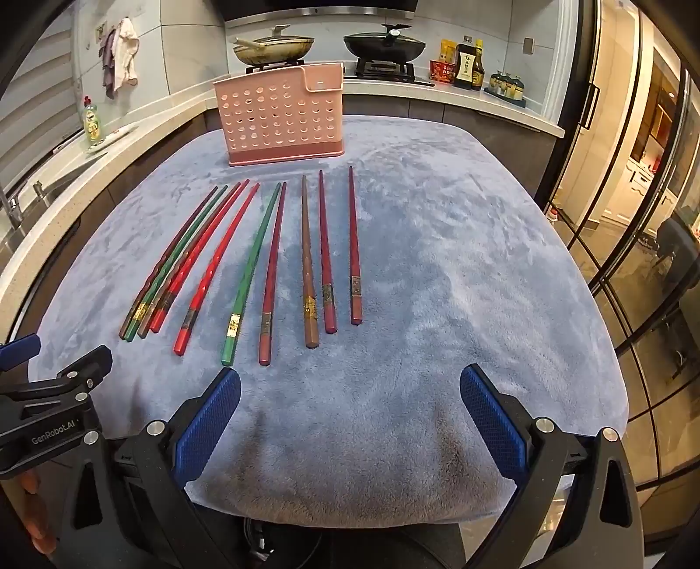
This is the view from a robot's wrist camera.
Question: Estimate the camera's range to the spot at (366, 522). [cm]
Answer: about 11 cm

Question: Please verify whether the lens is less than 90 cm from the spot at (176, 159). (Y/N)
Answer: Y

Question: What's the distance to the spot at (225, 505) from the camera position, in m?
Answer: about 0.11 m

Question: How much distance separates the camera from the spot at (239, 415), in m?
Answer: about 0.14 m

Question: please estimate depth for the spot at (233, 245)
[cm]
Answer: about 24 cm

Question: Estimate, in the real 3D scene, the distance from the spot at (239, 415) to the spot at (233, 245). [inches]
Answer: about 6 in

